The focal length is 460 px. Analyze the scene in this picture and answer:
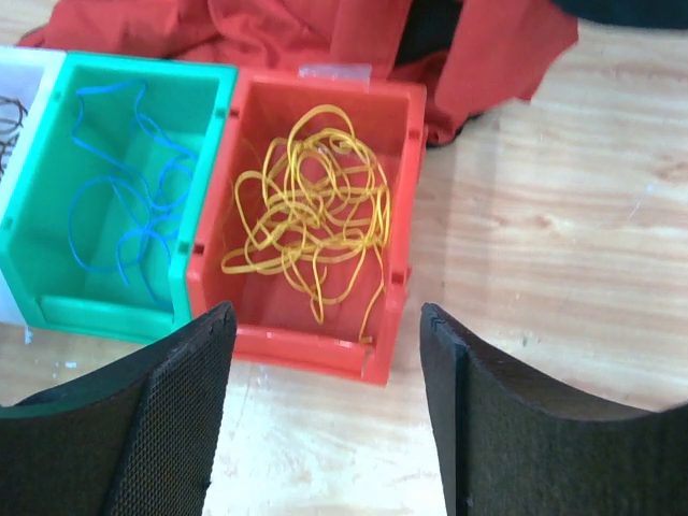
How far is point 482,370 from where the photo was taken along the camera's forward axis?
0.295 ft

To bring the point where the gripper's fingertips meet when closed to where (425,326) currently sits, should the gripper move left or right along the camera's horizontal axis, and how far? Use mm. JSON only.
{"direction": "right", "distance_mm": 29}

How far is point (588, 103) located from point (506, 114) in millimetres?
64

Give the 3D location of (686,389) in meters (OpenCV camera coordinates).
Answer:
(0.222, 0.085, 0.295)

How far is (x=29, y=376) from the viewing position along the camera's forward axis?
1.084 ft

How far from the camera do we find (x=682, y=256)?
1.043 ft

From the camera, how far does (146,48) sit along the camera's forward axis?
366 mm

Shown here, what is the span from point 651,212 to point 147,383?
35.9 cm

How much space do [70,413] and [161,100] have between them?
0.309 meters

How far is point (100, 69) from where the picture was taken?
0.303 metres

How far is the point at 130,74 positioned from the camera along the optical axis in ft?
0.997

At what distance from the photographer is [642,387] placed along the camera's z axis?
0.297m

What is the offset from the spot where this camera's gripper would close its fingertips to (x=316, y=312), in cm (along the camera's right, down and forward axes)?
(-1.4, 1.9, 17.4)

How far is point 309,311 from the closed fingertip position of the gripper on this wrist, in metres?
0.177

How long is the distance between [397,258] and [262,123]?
137mm

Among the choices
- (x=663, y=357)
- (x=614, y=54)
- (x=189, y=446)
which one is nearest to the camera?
(x=189, y=446)

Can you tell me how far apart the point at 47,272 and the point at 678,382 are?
419 mm

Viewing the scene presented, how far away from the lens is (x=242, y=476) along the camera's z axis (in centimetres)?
30.1

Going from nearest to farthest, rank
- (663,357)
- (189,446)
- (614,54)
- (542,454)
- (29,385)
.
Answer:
(542,454)
(189,446)
(663,357)
(29,385)
(614,54)

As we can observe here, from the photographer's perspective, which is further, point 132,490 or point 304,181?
point 304,181

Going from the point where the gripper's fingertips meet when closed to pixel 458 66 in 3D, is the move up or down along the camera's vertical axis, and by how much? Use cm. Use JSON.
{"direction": "up", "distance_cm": 10.8}

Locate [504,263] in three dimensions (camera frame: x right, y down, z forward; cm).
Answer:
(11.4, 0.4, 32.6)

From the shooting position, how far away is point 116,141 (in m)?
0.354

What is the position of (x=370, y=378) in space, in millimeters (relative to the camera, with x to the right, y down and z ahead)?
(16, 73, 279)

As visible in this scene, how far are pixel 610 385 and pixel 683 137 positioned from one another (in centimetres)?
19.7

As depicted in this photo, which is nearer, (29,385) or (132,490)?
(132,490)

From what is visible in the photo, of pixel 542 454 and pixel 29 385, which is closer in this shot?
pixel 542 454
